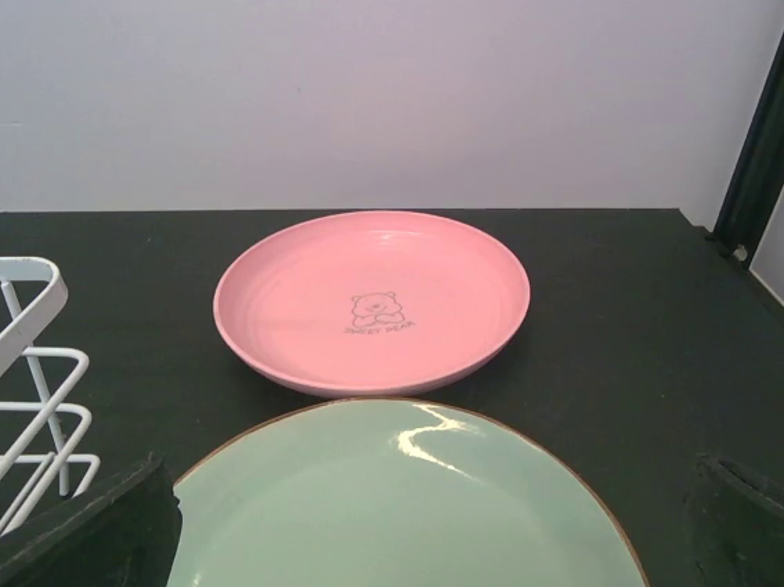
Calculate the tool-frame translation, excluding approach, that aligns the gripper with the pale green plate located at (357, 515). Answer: 2.9 centimeters to the left; 11.3 centimeters down.
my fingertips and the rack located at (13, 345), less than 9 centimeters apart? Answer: No.
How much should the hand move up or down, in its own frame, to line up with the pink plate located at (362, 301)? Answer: 9.0 centimeters down.
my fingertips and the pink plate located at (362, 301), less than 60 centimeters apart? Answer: Yes.
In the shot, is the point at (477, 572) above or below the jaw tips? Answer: Below.
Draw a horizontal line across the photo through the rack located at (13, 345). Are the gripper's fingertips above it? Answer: No.
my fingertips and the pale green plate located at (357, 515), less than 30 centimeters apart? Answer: Yes.
